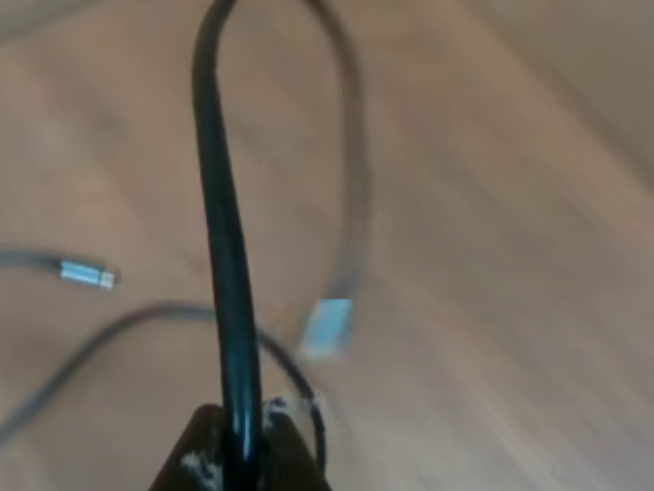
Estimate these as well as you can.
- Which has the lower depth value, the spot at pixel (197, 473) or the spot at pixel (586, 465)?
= spot at pixel (197, 473)
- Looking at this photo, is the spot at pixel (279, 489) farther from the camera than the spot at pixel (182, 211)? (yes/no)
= No
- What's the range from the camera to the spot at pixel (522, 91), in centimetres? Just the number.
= 43.9
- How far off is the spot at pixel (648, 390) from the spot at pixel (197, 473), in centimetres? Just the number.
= 34.1
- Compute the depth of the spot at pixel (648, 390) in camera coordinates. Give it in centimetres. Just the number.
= 36.1
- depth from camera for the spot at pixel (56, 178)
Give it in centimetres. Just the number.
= 37.3
